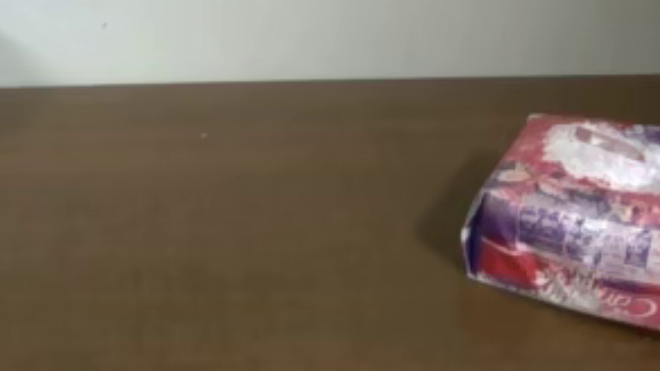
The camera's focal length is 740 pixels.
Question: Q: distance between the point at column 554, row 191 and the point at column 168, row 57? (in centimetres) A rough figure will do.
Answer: roughly 36 cm

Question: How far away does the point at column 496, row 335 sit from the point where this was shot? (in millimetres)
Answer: Maybe 369 mm.

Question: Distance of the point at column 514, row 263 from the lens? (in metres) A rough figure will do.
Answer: Somewhere near 0.38 m.

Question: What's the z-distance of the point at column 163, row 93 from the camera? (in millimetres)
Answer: The point at column 163, row 93 sits about 599 mm away.

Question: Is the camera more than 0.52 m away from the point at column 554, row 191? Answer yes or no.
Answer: No.

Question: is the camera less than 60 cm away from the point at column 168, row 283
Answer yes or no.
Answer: Yes.

